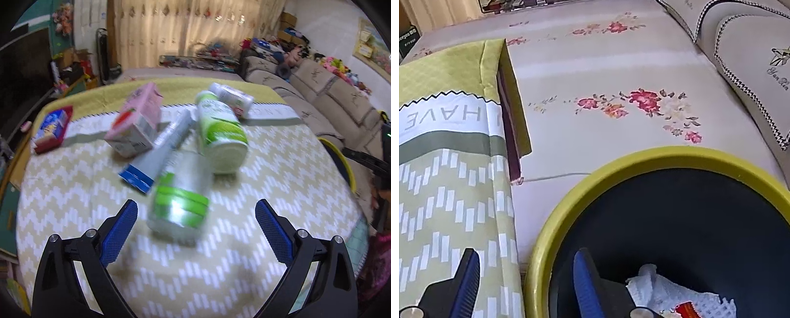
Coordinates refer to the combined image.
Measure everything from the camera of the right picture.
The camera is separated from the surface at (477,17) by 236.6 cm.
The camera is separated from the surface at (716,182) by 26.1 cm.
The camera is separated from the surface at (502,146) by 23.0 cm.
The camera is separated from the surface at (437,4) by 222.1 cm.
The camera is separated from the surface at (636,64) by 130.0 cm.
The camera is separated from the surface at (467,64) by 30.0 cm.
